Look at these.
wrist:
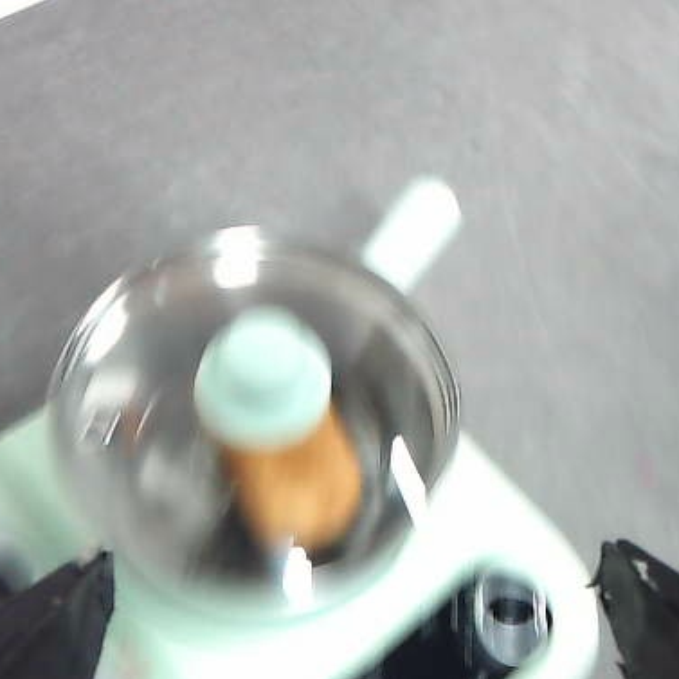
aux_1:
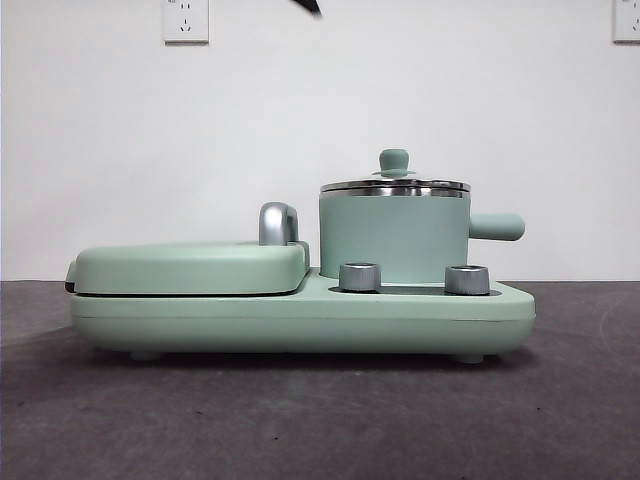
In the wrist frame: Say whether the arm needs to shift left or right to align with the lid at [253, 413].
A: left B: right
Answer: A
